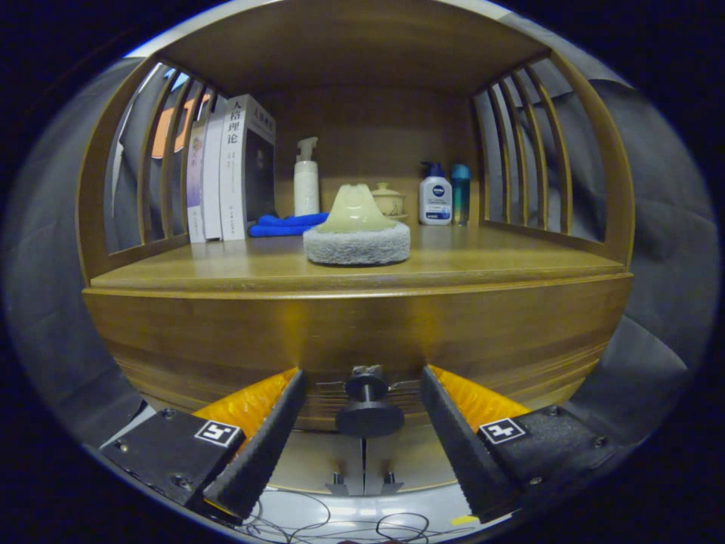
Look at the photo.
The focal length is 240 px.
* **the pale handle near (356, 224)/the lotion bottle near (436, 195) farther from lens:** The lotion bottle.
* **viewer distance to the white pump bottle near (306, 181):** 39.1 centimetres.
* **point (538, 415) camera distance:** 5.9 centimetres.
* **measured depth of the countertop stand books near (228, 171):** 27.7 centimetres.
